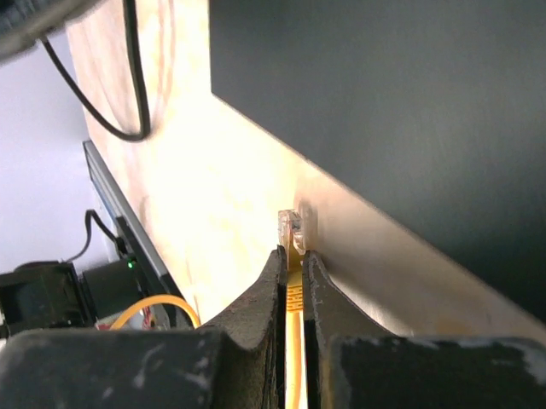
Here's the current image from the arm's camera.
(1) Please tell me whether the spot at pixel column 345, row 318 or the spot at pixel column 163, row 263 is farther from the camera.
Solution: The spot at pixel column 163, row 263
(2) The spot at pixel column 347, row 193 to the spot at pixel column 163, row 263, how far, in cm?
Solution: 31.8 centimetres
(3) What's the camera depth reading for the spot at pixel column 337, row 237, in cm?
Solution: 13.2 centimetres
